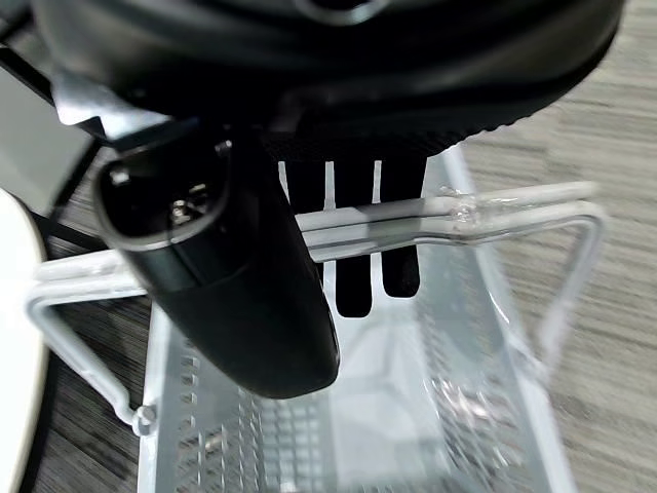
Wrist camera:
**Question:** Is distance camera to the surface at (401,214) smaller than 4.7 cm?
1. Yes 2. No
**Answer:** 2

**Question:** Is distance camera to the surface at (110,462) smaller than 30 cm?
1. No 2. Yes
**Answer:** 1

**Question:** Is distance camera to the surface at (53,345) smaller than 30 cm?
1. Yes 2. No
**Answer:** 1

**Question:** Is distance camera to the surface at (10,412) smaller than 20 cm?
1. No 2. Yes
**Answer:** 1

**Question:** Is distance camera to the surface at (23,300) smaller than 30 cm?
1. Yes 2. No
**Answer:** 1

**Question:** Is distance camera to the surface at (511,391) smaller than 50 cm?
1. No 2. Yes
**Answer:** 2

